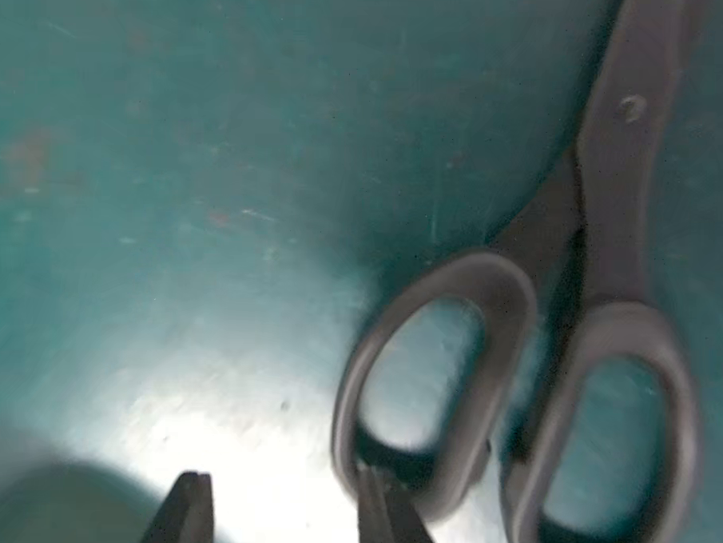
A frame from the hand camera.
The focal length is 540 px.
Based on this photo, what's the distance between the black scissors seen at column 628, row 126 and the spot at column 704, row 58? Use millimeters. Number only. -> 20
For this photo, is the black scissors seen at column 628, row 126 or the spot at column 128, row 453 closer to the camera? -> black scissors seen at column 628, row 126
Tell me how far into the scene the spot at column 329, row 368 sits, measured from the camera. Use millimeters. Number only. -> 145
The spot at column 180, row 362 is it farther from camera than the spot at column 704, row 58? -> yes
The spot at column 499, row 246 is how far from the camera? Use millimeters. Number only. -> 129
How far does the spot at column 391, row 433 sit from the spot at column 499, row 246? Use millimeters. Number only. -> 53
